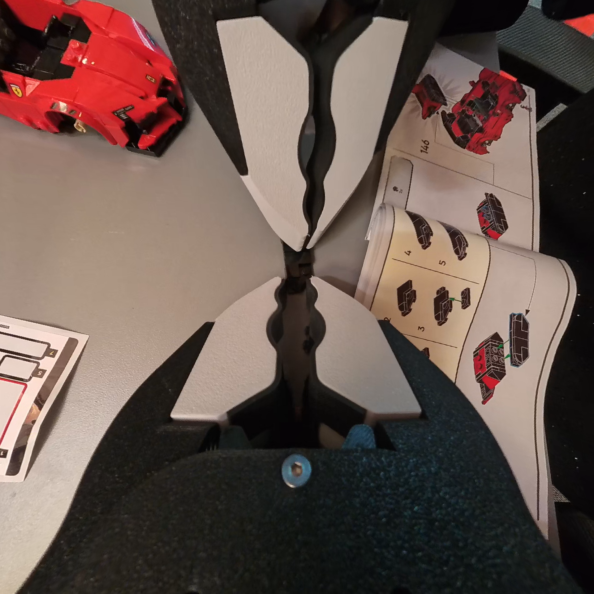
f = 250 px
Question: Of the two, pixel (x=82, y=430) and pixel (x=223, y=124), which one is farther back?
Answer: Probably pixel (x=82, y=430).

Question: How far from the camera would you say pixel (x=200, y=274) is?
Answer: Somewhere near 14.0 cm.

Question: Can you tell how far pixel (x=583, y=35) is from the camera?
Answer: Depth: 30.7 cm.

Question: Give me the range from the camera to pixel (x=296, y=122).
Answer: Roughly 8.9 cm from the viewpoint.

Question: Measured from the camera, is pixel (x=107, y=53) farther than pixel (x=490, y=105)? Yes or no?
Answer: No

